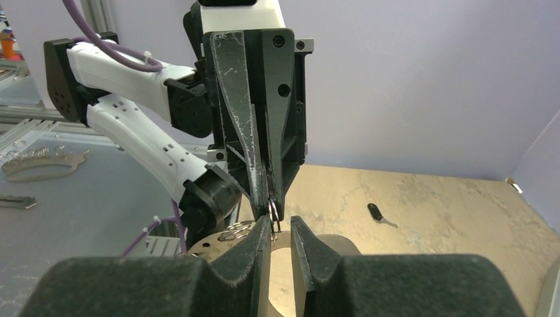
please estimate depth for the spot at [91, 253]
The depth is 0.472 m.
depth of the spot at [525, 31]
Estimated at 0.589 m.
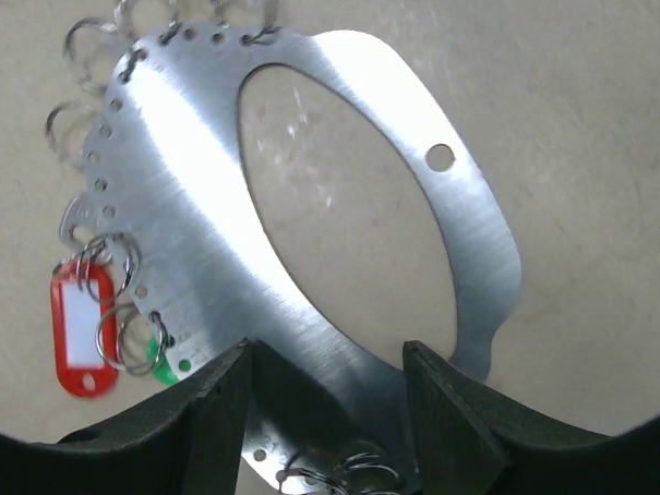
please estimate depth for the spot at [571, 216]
The depth is 0.147 m.
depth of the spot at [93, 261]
Estimated at 0.165 m.
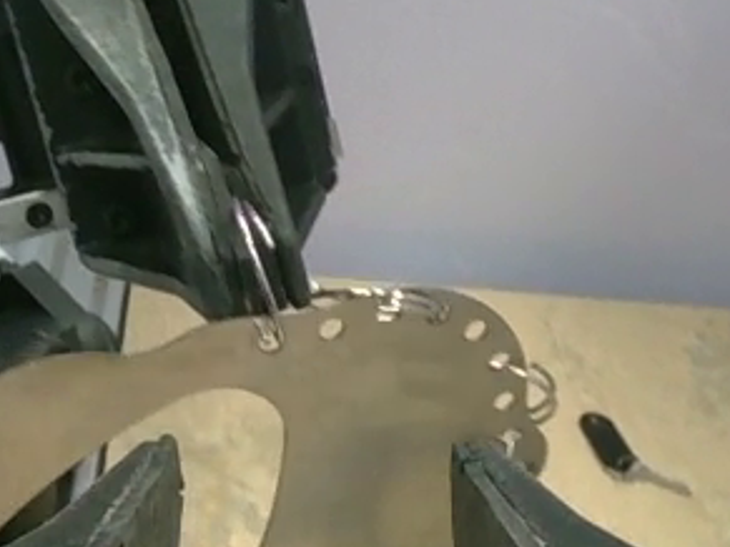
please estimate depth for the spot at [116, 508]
The depth is 0.114 m.
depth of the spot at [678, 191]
Estimated at 0.793 m.
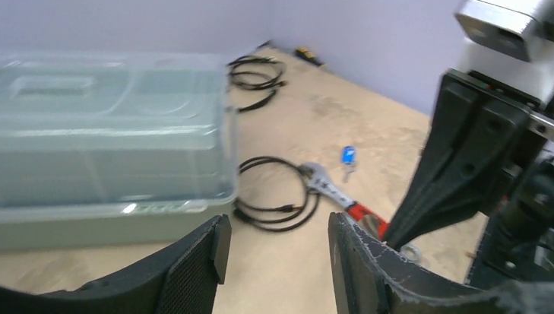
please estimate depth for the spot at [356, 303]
The depth is 0.092 m.
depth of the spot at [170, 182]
Estimated at 0.398 m.
